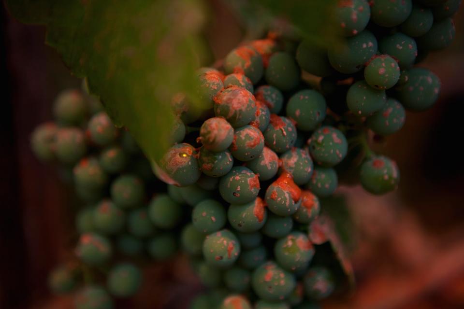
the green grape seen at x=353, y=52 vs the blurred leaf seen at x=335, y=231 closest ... green grape
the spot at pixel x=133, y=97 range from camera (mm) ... 128
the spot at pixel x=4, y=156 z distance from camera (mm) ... 218
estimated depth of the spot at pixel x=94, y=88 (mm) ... 147
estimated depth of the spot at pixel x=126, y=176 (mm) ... 188
